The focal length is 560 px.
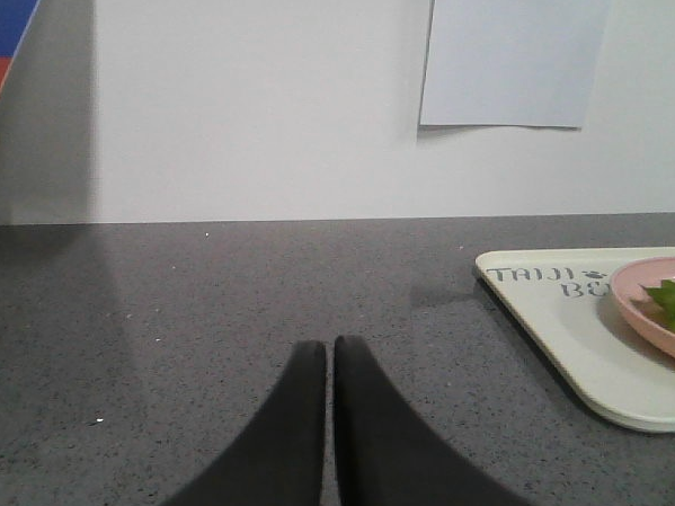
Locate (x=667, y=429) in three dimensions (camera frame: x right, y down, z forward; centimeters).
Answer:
(18.3, 9.8, 31.8)

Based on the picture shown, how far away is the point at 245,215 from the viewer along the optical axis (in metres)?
0.697

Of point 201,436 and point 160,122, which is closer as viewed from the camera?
point 201,436

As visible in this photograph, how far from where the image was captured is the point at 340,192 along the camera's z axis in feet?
2.304

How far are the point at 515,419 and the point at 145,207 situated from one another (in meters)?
0.513

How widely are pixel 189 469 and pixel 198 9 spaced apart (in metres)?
0.506

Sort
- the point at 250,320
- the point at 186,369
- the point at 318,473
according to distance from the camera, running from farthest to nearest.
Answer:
the point at 250,320
the point at 186,369
the point at 318,473

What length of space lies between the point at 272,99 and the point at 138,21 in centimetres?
16.8

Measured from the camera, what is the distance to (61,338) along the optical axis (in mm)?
402

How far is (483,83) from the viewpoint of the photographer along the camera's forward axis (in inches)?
26.18

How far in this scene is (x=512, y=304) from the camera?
1.472ft

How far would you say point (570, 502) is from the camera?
0.877 ft

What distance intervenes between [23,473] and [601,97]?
70.1 cm

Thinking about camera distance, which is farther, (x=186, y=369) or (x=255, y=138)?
(x=255, y=138)

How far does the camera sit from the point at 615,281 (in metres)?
0.458

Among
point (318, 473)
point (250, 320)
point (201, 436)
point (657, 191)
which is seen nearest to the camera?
point (318, 473)

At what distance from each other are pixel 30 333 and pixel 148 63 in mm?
349

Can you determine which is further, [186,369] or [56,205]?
[56,205]

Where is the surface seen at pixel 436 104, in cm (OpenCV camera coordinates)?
(11.9, -18.0, 66.8)

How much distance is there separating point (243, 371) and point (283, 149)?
0.373 meters

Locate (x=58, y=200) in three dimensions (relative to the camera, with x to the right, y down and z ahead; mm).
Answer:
(-334, -63, 658)

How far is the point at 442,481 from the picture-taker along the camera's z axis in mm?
69

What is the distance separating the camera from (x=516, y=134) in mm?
695
